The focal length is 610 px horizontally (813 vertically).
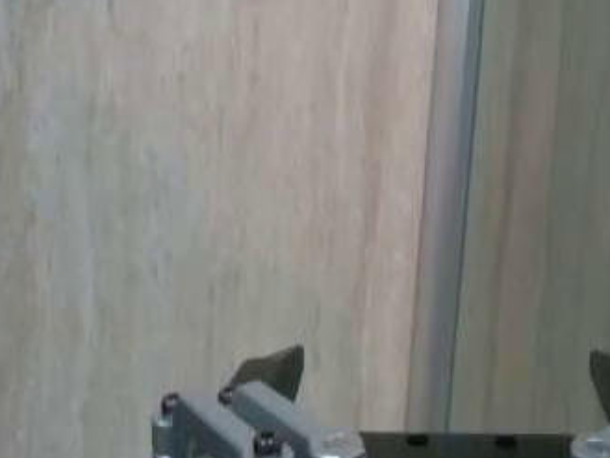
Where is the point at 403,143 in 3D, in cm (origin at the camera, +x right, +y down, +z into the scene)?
(10.8, -7.1, 65.8)

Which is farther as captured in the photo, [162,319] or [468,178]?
[468,178]

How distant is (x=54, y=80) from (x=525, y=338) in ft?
1.517

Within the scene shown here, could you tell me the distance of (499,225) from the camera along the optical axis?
63.2 cm

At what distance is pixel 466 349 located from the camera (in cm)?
67.1

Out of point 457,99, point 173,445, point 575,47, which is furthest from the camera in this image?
point 457,99

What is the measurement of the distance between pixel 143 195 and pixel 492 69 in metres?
0.365

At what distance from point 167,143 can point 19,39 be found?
11.5 cm

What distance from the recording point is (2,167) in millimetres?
449

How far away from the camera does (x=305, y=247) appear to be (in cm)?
60.4

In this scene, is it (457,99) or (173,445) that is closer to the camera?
(173,445)

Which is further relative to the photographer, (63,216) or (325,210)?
(325,210)

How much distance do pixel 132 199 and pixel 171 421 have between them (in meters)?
0.352

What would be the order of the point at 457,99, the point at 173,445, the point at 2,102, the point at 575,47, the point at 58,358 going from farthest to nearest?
the point at 457,99 → the point at 575,47 → the point at 58,358 → the point at 2,102 → the point at 173,445

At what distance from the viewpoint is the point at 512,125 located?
615 millimetres

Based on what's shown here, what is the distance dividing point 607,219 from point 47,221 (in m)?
0.474

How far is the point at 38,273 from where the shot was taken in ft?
1.555

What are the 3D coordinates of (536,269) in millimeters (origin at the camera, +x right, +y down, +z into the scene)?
(239, 32, 601)

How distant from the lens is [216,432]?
0.150 meters

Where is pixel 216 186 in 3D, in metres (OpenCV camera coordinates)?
(-0.073, -0.029, 0.539)

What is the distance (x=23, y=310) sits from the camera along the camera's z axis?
473mm

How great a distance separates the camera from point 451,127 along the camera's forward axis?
652mm

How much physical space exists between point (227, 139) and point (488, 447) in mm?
422
